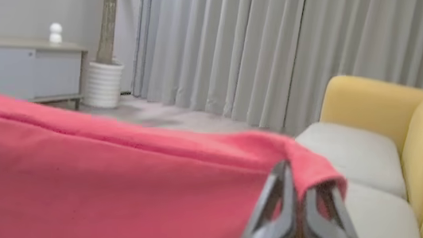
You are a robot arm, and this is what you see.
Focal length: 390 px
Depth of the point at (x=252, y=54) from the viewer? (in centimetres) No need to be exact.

357

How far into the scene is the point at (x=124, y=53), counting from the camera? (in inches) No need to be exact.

152

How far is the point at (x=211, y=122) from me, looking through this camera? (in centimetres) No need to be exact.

346

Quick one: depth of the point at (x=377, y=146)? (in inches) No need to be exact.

76

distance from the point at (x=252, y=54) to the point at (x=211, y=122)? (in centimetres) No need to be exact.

72

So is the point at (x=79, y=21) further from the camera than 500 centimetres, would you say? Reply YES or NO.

NO.

